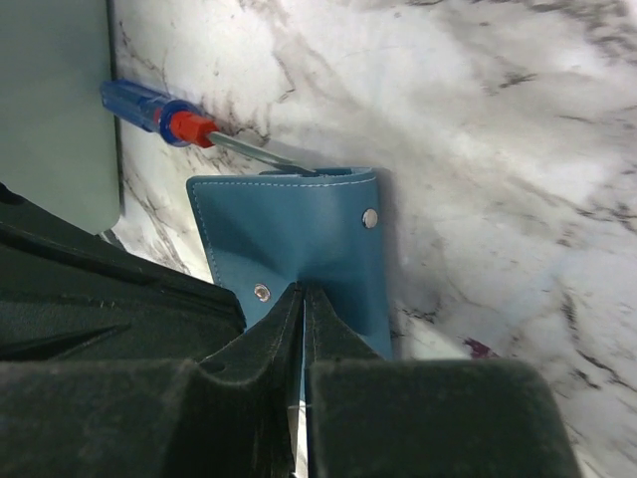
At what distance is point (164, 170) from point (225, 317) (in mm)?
168

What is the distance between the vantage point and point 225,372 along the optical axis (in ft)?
0.23

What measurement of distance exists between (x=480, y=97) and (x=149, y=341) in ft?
0.40

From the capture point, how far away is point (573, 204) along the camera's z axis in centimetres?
9.7

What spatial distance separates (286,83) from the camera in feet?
0.51

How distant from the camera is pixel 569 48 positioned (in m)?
0.09

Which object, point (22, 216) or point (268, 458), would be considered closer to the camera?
point (268, 458)

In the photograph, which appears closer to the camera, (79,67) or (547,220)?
(547,220)

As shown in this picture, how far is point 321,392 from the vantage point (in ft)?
0.10

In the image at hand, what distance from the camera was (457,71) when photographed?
0.350 feet

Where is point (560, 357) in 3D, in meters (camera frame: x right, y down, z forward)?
(0.070, 0.034, 0.113)

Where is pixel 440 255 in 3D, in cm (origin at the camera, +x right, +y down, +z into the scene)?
(4.0, 0.5, 13.0)

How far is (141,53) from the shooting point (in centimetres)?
23.1

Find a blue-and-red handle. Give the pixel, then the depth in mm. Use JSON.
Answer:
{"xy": [164, 115], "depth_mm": 193}

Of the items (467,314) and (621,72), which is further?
(467,314)

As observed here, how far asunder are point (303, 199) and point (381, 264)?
0.122 ft

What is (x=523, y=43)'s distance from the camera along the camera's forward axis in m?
0.09
